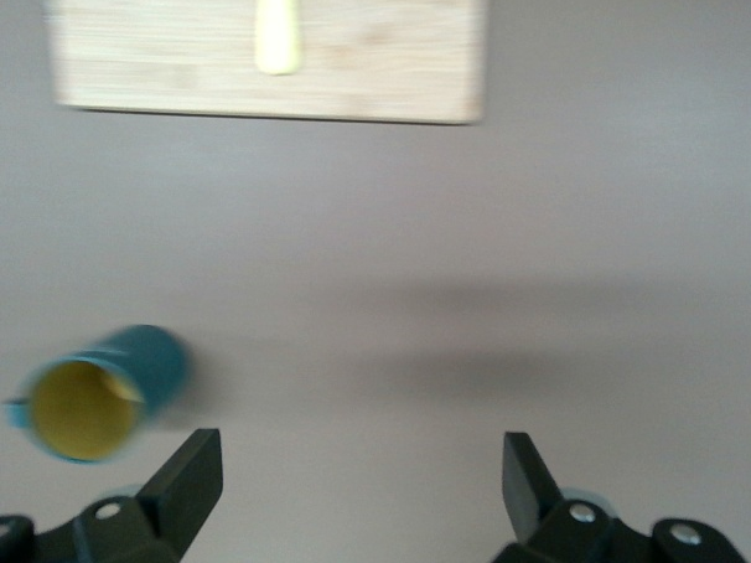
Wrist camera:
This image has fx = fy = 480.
The cup near x=96, y=392 appears at a camera distance of forty centimetres.
Aligning the TCP with the cup near x=96, y=392 requires a shift to the left.
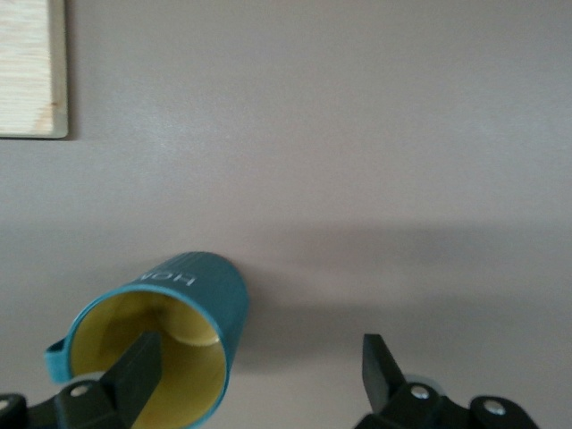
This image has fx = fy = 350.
The cup near x=200, y=290 appears at a camera distance of nineteen centimetres.
Aligning the TCP with the cup near x=200, y=290 requires a shift to the left.
